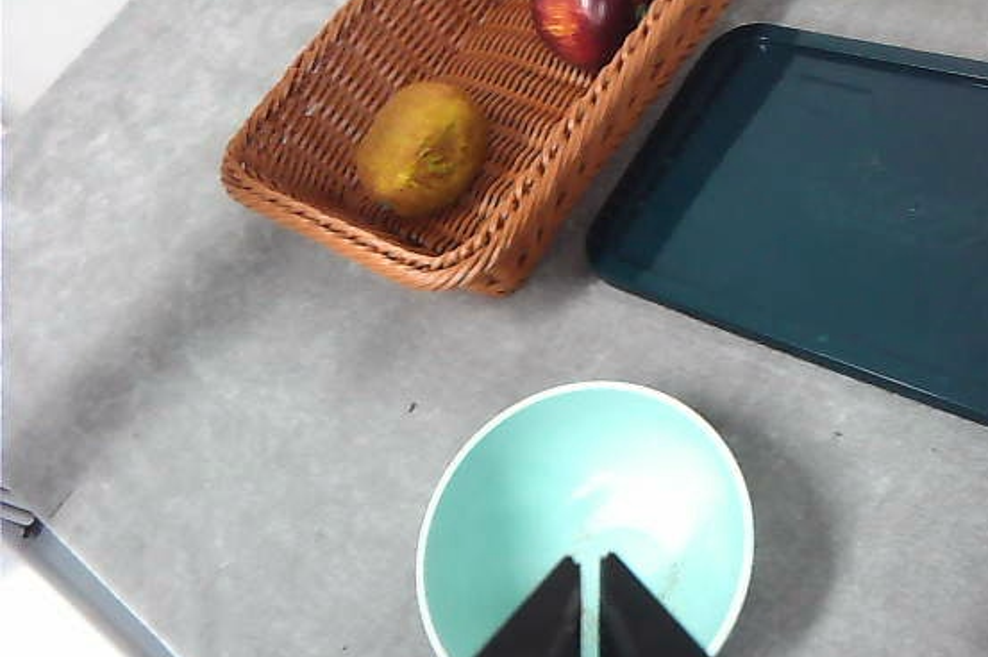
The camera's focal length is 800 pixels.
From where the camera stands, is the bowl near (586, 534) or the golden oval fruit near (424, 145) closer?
bowl

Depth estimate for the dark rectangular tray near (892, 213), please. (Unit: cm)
34.8

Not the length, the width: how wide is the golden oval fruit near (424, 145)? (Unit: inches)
2.2

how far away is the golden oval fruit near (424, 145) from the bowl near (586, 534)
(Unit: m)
0.203

